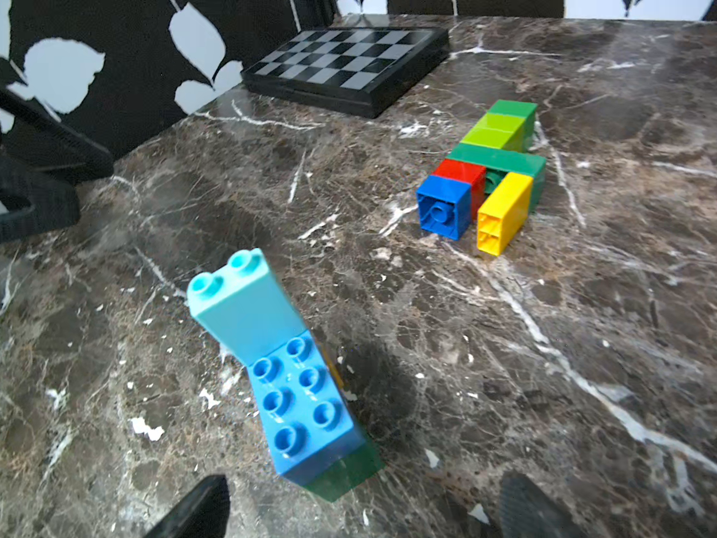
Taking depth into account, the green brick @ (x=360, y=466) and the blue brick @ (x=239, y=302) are 86 millimeters apart.
